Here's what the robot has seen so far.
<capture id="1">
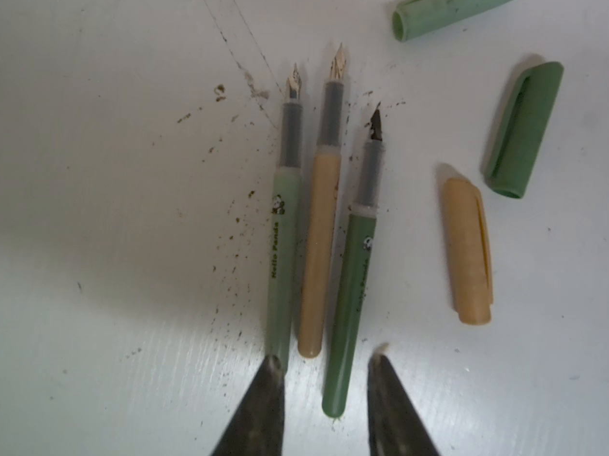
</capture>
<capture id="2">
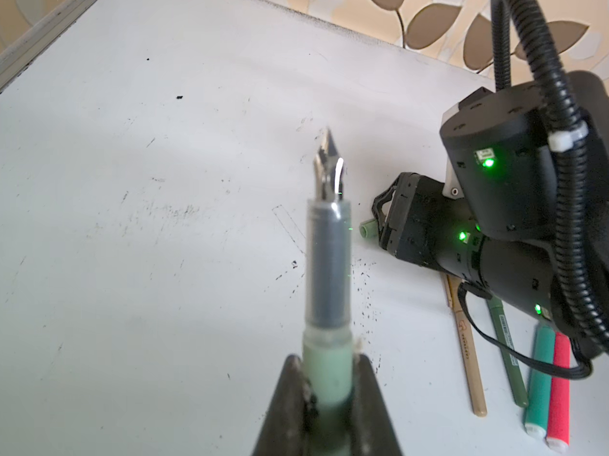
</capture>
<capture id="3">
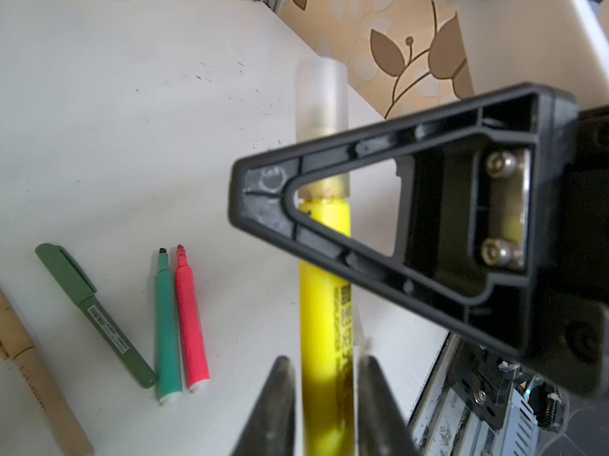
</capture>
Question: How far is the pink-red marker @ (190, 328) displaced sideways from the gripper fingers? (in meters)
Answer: Left by 0.112 meters.

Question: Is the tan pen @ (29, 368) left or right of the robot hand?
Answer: Left.

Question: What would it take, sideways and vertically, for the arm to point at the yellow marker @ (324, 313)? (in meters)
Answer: Left by 0.001 meters and up by 0.020 meters.

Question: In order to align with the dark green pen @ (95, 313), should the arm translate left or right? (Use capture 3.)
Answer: Left.

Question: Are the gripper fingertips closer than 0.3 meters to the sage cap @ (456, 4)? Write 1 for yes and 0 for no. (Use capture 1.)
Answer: 1

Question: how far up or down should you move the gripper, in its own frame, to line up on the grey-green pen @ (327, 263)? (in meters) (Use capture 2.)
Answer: Up by 0.042 meters.

